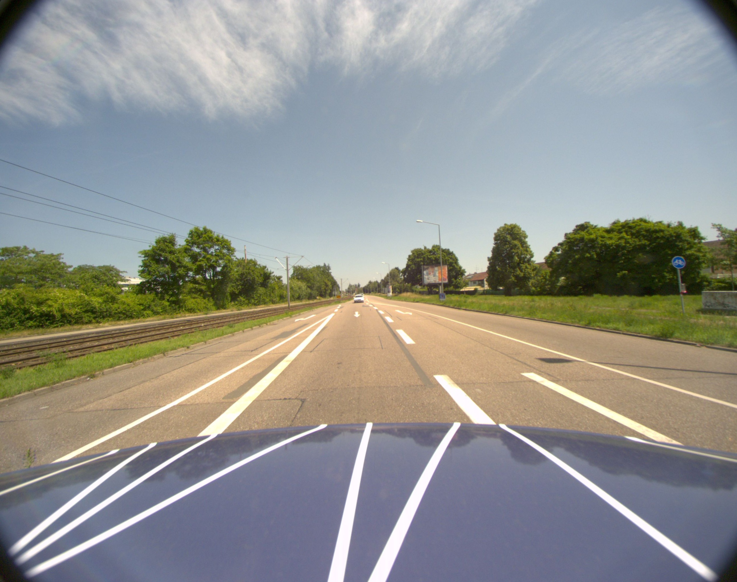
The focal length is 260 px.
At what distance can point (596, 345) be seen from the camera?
7.63 meters

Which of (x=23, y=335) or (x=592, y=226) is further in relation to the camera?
(x=592, y=226)

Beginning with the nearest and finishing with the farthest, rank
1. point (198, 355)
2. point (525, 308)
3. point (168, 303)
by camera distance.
point (198, 355) → point (525, 308) → point (168, 303)

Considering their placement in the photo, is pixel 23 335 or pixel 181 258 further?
pixel 181 258

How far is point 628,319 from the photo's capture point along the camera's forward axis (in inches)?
417

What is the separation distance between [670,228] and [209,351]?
47925 millimetres

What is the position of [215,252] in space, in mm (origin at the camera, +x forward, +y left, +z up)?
(38516, 23009, 6185)

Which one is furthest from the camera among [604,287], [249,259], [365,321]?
[249,259]

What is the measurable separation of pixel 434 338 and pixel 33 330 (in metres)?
25.5

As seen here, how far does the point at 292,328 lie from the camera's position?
46.6 ft

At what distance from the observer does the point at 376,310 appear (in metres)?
24.0

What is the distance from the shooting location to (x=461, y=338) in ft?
30.5

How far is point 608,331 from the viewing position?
9235 millimetres

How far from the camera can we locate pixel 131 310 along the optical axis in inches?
929

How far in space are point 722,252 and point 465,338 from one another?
3401cm

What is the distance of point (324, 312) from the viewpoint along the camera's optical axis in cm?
2592

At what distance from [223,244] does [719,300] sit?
44308 millimetres

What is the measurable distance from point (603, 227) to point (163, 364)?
49545mm

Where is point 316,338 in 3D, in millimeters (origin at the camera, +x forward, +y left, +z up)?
(10206, 2118, -1760)

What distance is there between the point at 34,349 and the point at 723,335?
84.6 ft

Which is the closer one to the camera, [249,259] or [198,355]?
[198,355]

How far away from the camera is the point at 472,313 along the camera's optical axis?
1927cm

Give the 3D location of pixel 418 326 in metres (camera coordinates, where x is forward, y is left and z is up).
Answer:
(12.61, -2.36, -1.58)
